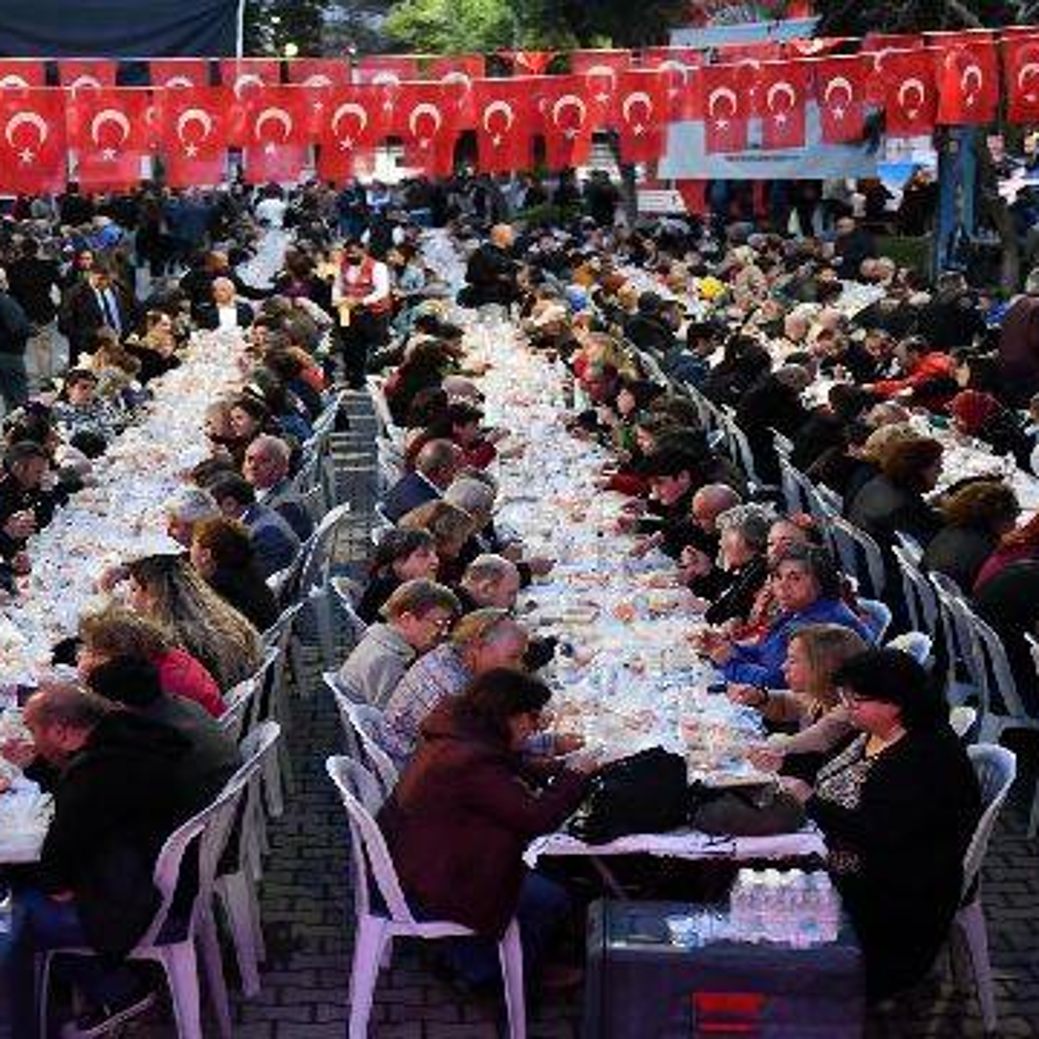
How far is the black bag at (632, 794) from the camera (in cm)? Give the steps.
Endpoints: (569, 820), (695, 795)
Real span ≈ 38.7 cm
Span in pixels = sqrt((695 - 569)^2 + (820 - 795)^2) = 128 px
Focal length ≈ 2040 px
Depth = focal length * real span / span in pixels = 2040 * 38.7 / 128 = 616.8 cm
